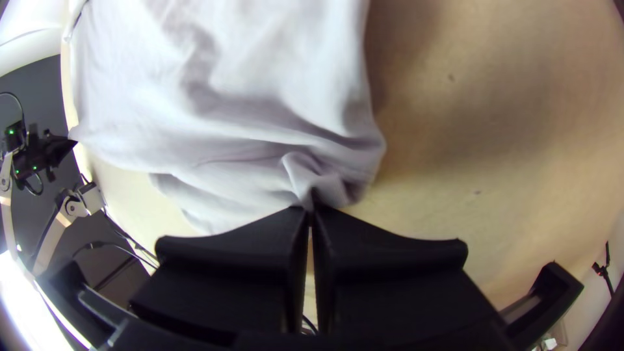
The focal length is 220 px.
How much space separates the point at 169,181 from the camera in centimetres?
15.5

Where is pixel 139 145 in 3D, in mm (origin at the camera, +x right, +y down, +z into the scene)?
(-148, -3, 151)

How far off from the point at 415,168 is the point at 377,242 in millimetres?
69

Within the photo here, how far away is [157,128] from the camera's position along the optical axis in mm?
141

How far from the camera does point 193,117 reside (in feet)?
0.396

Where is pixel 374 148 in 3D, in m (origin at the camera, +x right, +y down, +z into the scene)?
(0.030, 0.000, 0.105)

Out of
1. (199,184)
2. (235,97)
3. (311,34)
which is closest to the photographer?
(311,34)

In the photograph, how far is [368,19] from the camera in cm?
8.9

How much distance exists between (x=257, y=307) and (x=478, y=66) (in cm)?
12.1

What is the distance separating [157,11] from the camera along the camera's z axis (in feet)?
0.351

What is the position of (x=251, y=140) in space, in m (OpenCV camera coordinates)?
(-0.032, -0.004, 0.118)

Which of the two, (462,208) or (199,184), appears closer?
(462,208)

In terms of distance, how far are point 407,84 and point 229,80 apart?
3.59 inches

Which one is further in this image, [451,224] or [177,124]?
[177,124]

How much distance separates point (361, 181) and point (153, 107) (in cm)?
15.4

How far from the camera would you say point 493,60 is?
0.243 feet

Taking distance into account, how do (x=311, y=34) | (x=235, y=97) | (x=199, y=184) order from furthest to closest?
(x=199, y=184), (x=235, y=97), (x=311, y=34)

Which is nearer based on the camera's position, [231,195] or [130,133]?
[231,195]

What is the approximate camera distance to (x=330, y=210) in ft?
0.290

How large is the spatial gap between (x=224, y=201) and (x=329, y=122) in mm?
90

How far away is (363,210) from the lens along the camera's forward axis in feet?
0.415

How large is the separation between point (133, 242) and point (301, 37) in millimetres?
541

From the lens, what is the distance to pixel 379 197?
0.120 metres
